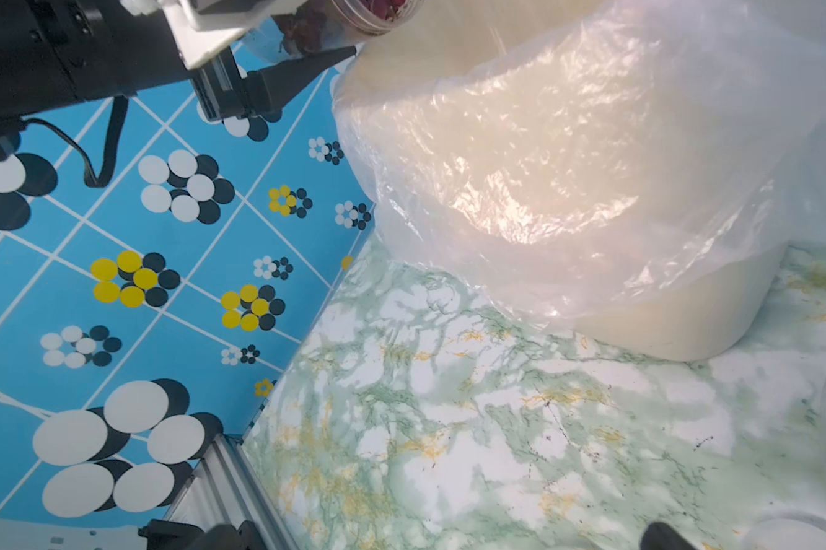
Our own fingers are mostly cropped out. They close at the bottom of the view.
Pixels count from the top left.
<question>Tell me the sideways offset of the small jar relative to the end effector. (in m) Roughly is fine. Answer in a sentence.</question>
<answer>The sideways correction needed to align the end effector with the small jar is 0.09 metres to the left.</answer>
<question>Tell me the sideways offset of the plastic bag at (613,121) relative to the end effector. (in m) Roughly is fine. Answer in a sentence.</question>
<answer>The sideways correction needed to align the end effector with the plastic bag is 0.06 metres to the right.</answer>
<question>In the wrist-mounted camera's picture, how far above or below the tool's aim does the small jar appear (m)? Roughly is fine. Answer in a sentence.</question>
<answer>In the gripper frame, the small jar's up/down displacement from the approach line is 0.11 metres up.</answer>
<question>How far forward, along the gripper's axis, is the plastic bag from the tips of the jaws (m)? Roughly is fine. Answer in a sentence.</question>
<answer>The gripper's remaining advance to be level with the plastic bag is 0.08 metres.</answer>
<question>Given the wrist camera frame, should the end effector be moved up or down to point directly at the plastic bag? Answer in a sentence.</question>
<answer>In image space, the end effector points at the plastic bag after moving up.</answer>
